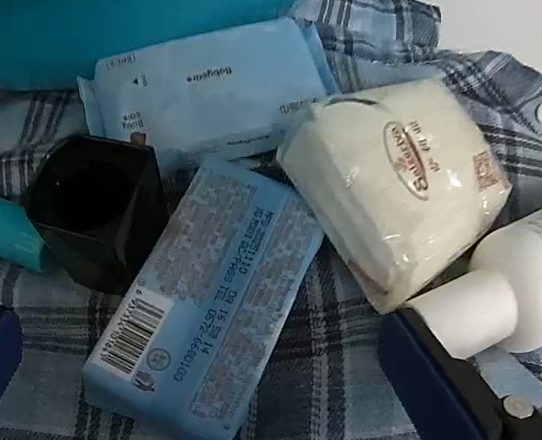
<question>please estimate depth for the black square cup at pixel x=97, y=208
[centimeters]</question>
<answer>~12 centimetres</answer>
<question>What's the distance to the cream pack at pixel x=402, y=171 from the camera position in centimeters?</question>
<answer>~13 centimetres</answer>
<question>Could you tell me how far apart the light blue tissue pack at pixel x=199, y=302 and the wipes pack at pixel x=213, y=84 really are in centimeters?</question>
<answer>~7 centimetres</answer>
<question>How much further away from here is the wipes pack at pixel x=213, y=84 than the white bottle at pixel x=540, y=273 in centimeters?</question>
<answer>~3 centimetres</answer>
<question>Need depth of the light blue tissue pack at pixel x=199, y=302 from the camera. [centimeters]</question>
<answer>~11 centimetres</answer>
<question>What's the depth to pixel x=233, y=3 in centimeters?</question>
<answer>~14 centimetres</answer>
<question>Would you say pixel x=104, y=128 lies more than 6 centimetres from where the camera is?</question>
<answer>yes</answer>
